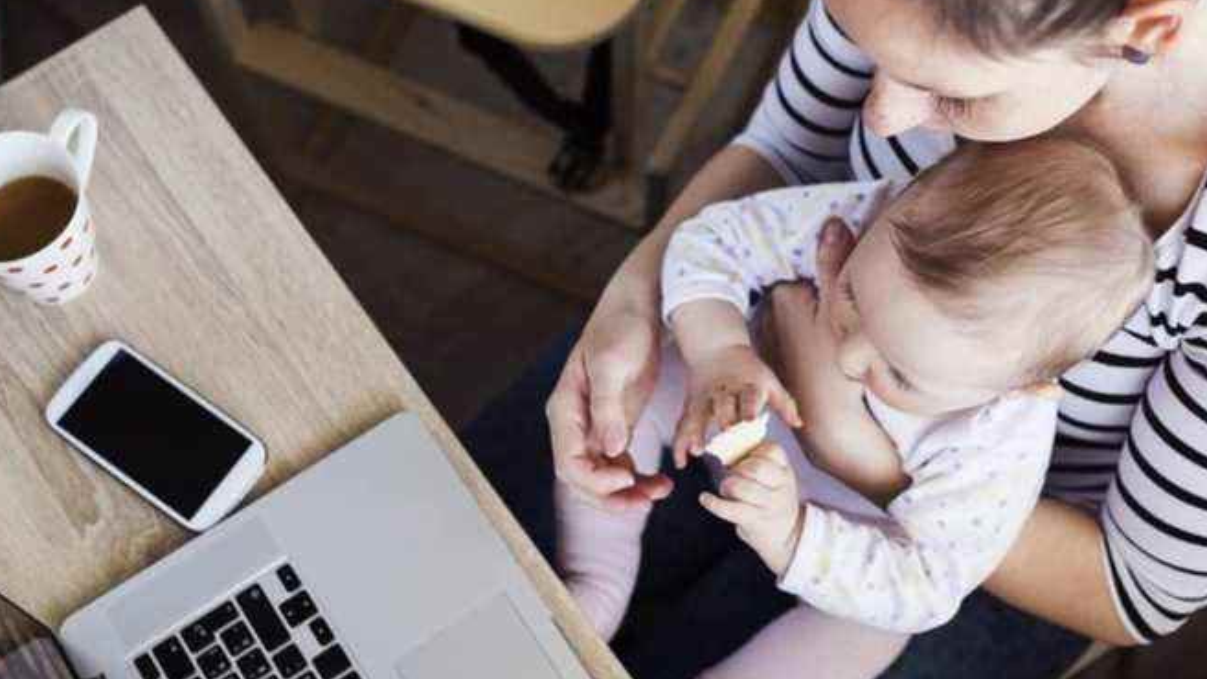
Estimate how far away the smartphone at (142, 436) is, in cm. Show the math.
Edges: (70, 373), (245, 498)
Physical size parallel to the image plane ≈ 14.9 cm
Size in the image = √((245 - 70)² + (498 - 373)²) = 215 px
Focal length ≈ 1300 px
Distance = focal length × physical size / size in the image = 1300 × 14.9 / 215 = 90.1 cm
